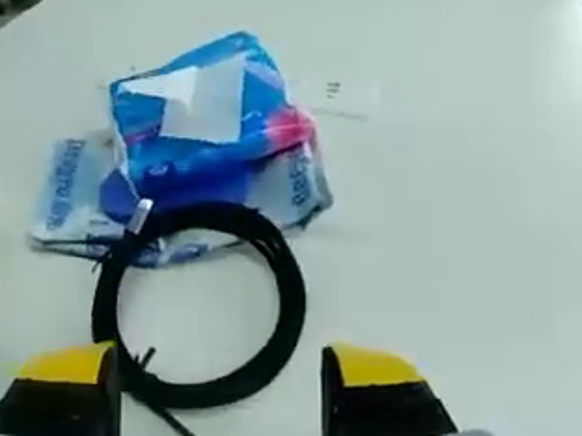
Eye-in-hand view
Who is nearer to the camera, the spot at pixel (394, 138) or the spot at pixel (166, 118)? spot at pixel (166, 118)
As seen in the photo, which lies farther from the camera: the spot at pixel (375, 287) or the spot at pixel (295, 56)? spot at pixel (295, 56)
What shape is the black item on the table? A round ring
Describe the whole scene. A pale, mostly empty surface holds blue and white plastic packaging with a touch of pink, and a looped black cable lies partly over it. Two black gripper fingers with yellow tops reach in from the bottom edge of the view.
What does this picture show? A gripper with yellow-tipped fingers is over a white surface holding a coil of black cable and some blue and white plastic packets.
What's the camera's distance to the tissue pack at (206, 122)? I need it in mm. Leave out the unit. 247
